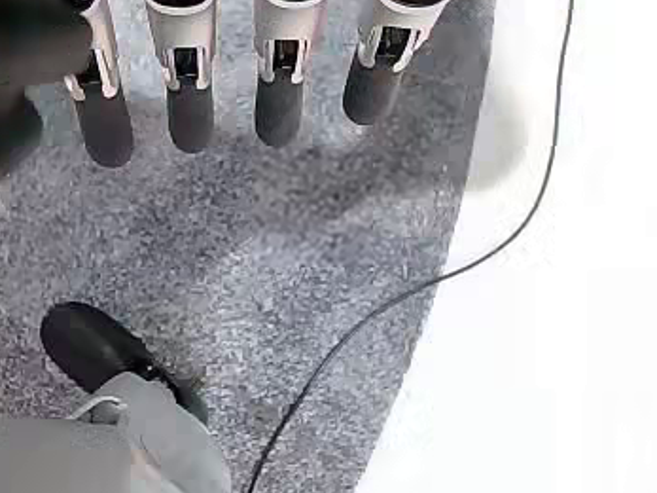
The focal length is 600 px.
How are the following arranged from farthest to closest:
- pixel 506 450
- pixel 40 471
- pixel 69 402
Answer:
1. pixel 506 450
2. pixel 69 402
3. pixel 40 471

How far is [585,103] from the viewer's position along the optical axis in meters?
0.90

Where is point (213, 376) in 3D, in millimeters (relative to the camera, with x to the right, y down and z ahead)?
(-122, 141, 630)

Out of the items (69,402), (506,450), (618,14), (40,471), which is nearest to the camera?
(40,471)

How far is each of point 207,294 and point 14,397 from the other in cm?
22.4

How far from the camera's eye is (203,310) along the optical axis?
641mm

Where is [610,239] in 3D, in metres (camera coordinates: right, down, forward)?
(0.361, -0.006, 0.865)

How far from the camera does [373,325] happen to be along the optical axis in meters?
0.71

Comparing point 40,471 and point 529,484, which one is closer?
point 40,471

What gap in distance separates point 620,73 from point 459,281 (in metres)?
0.41

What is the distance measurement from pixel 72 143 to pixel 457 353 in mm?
506

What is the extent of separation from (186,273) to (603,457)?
0.55m

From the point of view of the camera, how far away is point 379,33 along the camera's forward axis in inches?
6.05

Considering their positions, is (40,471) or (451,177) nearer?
(40,471)

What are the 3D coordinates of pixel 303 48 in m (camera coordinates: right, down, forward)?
(-0.007, -0.055, 0.173)

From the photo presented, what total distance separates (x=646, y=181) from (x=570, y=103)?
0.482 ft

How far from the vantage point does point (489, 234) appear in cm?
79.8

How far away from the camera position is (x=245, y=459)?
62.6 centimetres

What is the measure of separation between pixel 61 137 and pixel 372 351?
42.5cm

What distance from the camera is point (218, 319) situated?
2.115ft

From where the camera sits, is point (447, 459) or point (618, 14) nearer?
point (447, 459)

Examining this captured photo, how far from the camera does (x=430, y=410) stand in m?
0.72

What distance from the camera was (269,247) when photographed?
68.4 centimetres
